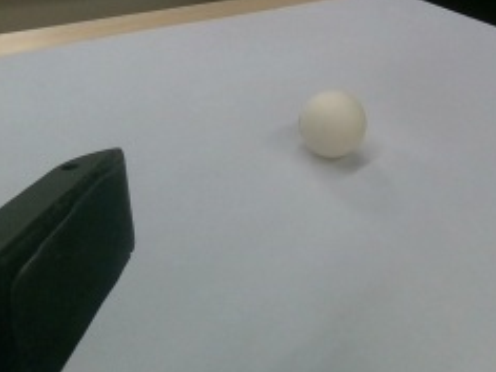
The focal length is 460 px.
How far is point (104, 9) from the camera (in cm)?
155.2
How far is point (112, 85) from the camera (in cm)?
32.5
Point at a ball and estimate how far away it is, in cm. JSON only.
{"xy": [333, 125], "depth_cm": 25.6}
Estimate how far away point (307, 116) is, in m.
0.26
